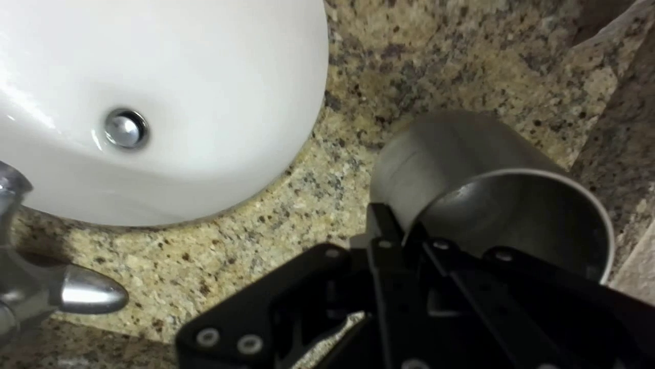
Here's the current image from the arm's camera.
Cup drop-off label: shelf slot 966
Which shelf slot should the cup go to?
The cup should go to shelf slot 966.
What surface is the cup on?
The cup is on a speckled stone countertop.
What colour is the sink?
The sink is white.
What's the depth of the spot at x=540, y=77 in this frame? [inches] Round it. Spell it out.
twelve inches
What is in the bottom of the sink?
A round metal drain stopper
